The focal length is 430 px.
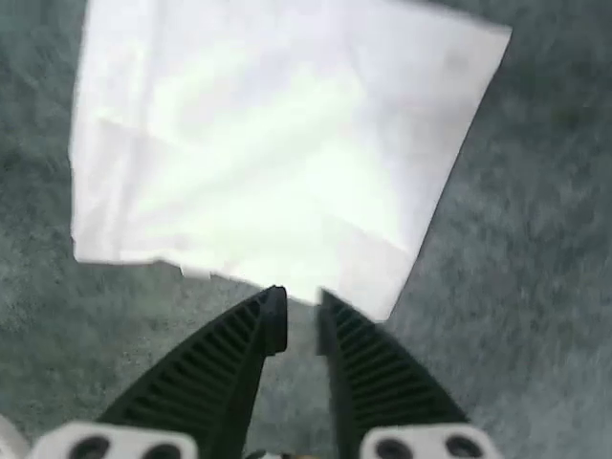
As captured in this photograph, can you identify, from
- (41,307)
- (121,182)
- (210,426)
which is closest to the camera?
(210,426)

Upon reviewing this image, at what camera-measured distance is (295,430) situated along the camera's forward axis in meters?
0.274

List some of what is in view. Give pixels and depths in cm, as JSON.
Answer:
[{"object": "white shirt", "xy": [276, 152], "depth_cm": 21.6}]

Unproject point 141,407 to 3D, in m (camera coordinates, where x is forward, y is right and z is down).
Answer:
(0.082, -0.033, 0.034)

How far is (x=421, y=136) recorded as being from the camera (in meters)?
0.212

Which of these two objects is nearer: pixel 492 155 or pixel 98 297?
pixel 492 155

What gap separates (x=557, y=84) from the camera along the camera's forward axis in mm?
204

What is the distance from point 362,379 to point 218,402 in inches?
1.21

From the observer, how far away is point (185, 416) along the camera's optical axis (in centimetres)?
8.1

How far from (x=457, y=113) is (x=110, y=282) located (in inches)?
8.05

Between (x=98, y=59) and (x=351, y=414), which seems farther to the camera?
(x=98, y=59)

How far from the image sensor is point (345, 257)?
23.4 cm

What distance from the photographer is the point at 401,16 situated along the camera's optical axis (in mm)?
196

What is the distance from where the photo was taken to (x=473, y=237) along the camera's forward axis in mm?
229

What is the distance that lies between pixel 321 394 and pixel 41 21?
0.805ft

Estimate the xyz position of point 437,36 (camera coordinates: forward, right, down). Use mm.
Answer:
(198, 56, -88)

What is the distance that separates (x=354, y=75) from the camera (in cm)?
20.4
